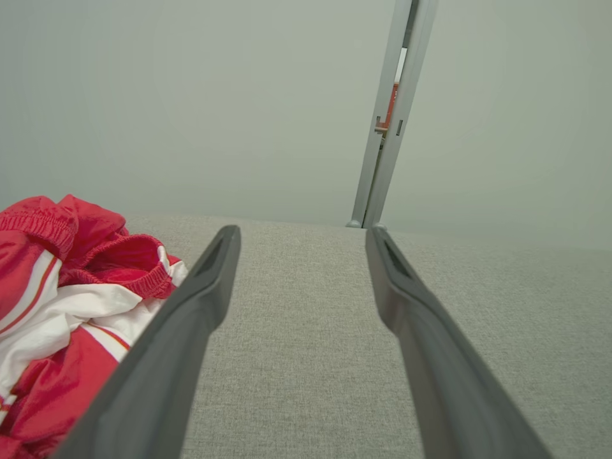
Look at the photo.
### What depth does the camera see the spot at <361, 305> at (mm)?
about 322mm

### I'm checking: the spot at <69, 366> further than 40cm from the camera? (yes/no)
no

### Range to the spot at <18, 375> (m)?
about 0.168m

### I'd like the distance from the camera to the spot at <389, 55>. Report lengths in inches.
about 25.1in

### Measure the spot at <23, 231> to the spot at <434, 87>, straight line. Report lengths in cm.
about 73.2cm

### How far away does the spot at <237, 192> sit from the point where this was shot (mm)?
about 757mm

